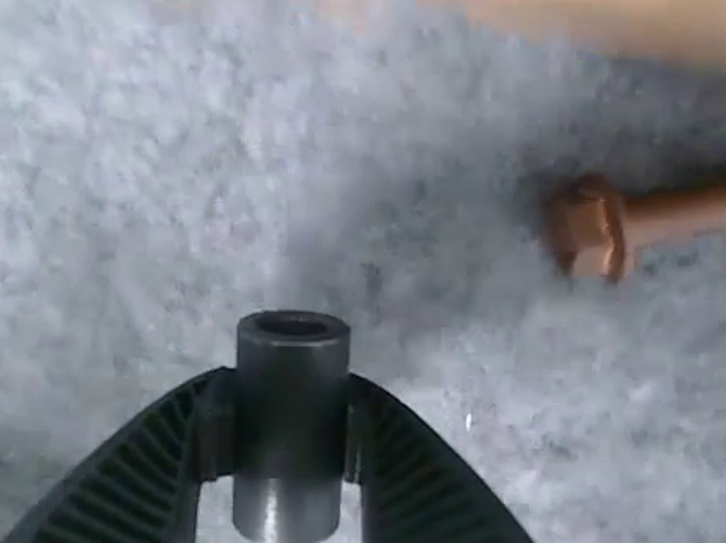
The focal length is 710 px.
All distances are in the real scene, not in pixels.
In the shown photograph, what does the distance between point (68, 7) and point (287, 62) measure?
0.037 metres

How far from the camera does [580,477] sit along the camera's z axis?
5.83 inches

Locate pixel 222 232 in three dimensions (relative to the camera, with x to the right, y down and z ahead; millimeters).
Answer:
(-26, -7, 130)

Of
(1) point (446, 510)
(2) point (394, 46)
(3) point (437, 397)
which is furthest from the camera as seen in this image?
(3) point (437, 397)

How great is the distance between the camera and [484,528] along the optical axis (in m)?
0.093

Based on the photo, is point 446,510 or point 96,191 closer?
point 446,510

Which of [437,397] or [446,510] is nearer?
[446,510]

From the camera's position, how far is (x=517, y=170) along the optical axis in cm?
12.6

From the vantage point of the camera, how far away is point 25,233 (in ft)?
0.425

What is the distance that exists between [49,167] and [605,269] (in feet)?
0.321

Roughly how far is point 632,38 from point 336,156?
0.172ft

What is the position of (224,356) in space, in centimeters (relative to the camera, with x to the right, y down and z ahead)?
(-2.7, 1.7, 13.8)

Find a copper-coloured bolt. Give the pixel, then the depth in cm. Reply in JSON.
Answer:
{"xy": [693, 211], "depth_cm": 11.5}

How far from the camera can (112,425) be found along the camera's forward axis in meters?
0.144

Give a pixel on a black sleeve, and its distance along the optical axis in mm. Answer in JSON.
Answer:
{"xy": [292, 373], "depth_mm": 109}

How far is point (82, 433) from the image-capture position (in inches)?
5.69

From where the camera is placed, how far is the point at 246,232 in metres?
0.130

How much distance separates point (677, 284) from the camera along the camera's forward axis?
134 mm
